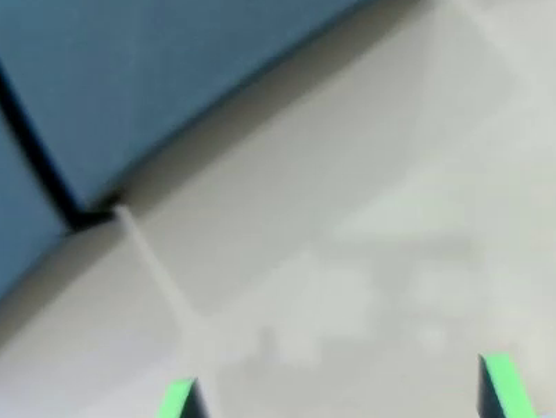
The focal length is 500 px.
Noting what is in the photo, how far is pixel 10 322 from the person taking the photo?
301mm

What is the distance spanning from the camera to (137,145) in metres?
0.22

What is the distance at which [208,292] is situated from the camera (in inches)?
10.67

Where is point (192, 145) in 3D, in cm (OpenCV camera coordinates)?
(-4.9, -3.7, 28.5)

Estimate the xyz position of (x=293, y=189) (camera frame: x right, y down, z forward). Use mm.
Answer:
(8, -10, 268)

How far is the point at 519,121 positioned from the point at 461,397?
0.488 feet

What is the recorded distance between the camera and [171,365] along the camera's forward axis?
10.65 inches

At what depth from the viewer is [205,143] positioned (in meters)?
0.28

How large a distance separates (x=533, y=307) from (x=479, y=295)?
3.0cm

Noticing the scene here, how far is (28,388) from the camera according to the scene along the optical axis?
0.29 metres

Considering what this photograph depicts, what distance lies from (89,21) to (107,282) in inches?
5.82

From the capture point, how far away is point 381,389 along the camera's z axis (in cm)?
24.3

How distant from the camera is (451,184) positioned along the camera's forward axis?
24.8cm

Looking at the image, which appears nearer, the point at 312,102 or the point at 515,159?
the point at 515,159

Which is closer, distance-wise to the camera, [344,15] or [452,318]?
[344,15]

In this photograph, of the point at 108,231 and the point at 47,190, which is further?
the point at 108,231

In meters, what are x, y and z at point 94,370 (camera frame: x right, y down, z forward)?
(-0.113, 0.095, 0.282)

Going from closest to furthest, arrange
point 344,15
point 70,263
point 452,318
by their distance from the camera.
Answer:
point 344,15
point 452,318
point 70,263

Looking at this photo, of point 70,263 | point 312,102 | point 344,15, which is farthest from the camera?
point 70,263

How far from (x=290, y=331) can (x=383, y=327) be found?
4.8 centimetres

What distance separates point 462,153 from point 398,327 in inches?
3.77

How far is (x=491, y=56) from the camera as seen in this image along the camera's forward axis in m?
0.25

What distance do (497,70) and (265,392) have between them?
0.705 feet
